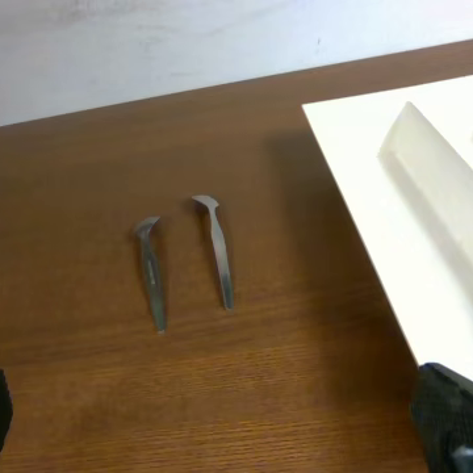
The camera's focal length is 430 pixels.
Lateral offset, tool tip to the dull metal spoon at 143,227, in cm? 6.2 cm to the left
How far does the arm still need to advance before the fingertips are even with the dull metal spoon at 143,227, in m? ~0.270 m
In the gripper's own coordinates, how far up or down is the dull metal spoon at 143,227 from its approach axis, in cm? 8.5 cm down
